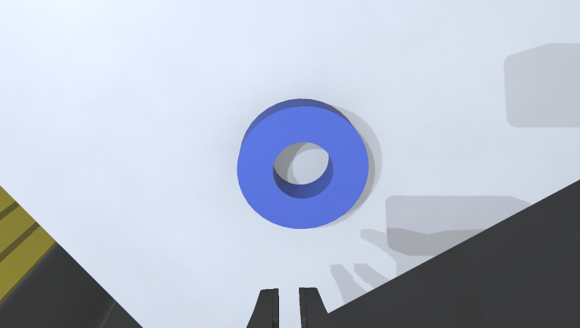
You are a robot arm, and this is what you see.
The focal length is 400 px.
the roll of tape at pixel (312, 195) left/right of gripper ... right
the spot at pixel (19, 50) left/right of gripper ... left
the spot at pixel (469, 183) left/right of gripper ... right
the spot at pixel (185, 61) left/right of gripper ... left
tool tip to the roll of tape along axis (centimeters) ... 7.1
